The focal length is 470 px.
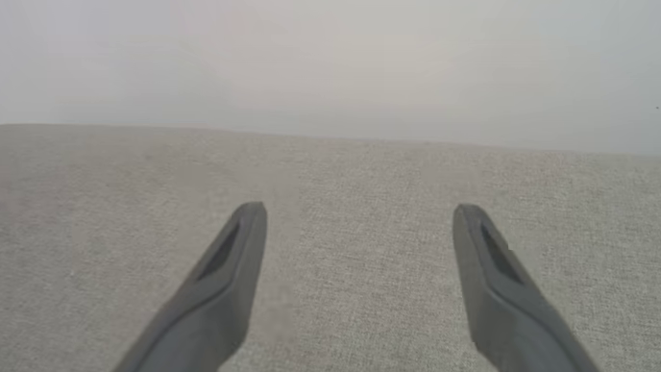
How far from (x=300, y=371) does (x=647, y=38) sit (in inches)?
16.30

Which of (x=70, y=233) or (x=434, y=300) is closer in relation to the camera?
(x=434, y=300)

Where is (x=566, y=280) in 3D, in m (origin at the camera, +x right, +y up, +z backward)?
(0.122, -0.049, -0.247)

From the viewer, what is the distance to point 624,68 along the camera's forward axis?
0.433 metres

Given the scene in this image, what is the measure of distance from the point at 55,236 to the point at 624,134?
1.692 ft

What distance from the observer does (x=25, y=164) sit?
0.436 metres

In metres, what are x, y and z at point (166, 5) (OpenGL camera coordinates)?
(-0.192, 0.211, -0.549)

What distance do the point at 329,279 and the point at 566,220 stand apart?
14.5 centimetres

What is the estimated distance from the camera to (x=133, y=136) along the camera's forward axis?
0.452 m

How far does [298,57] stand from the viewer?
1.763ft

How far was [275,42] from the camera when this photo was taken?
21.09 inches

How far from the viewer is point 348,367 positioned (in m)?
0.229

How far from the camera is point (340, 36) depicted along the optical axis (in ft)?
1.654

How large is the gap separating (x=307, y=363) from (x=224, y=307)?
158 millimetres

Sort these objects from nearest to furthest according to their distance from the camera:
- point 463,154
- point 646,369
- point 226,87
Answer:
point 646,369 → point 463,154 → point 226,87

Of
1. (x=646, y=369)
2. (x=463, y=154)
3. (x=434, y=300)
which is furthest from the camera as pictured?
(x=463, y=154)

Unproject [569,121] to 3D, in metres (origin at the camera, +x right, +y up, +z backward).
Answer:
(0.249, 0.066, -0.483)

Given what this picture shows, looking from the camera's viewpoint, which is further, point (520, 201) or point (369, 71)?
point (369, 71)

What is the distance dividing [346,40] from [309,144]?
0.549 ft

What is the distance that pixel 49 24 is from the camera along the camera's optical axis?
625mm

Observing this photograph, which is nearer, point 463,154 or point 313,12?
point 463,154

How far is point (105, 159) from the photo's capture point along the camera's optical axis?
42.3cm

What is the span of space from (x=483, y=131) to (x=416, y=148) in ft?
0.590
